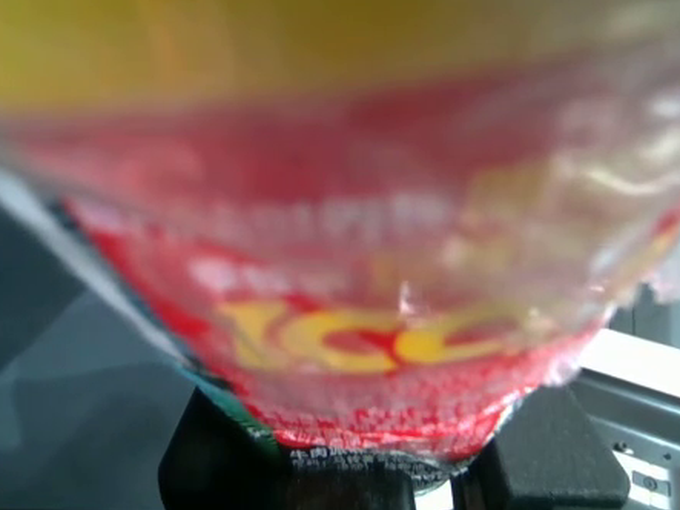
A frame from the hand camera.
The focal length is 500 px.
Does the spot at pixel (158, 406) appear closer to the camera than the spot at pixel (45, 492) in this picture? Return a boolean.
False
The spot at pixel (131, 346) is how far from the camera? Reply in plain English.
I'd estimate 23.9 cm.
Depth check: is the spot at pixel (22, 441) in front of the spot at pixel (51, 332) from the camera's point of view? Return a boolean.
True
